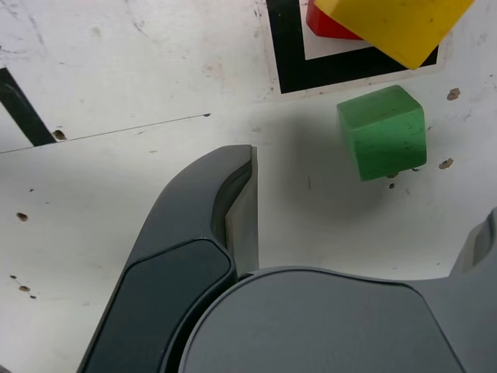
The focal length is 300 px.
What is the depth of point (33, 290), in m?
0.340
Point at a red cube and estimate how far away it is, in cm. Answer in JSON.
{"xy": [326, 23], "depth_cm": 14.6}
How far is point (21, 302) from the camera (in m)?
0.356
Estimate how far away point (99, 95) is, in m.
0.203
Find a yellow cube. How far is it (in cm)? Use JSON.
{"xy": [396, 23], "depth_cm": 10.4}
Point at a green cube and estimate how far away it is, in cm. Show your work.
Pixel: (382, 132)
Endpoints: (372, 91), (400, 171)
Apparent span = √((400 - 372)² + (171 - 91)²) = 85 px
True span ≈ 5.4 cm
Distance from the camera = focal length · true span / apparent span = 300 · 5.4 / 85 = 19.1 cm
